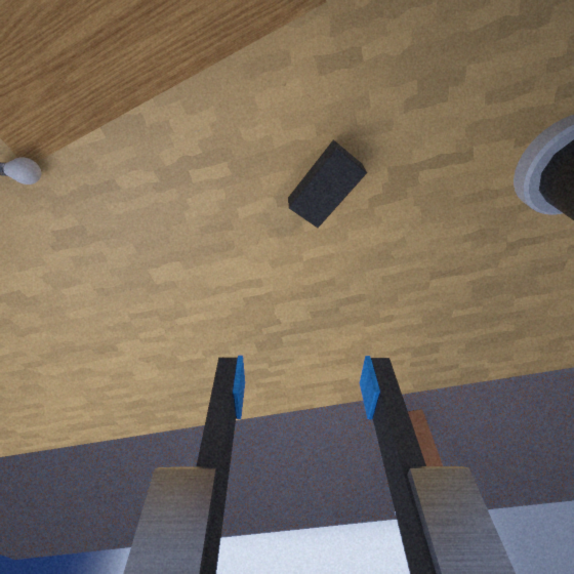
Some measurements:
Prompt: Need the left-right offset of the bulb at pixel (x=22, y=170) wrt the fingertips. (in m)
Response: Around 0.239m left.

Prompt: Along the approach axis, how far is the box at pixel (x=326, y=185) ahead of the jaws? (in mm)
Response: About 203mm, forward only.

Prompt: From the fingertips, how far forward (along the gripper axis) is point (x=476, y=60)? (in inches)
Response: 8.9in.

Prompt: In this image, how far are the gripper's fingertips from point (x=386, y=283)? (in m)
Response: About 0.291m straight-line.

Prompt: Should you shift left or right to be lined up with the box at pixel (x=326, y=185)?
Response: The box at pixel (x=326, y=185)? right.

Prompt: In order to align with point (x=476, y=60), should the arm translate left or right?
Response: Right, I think.

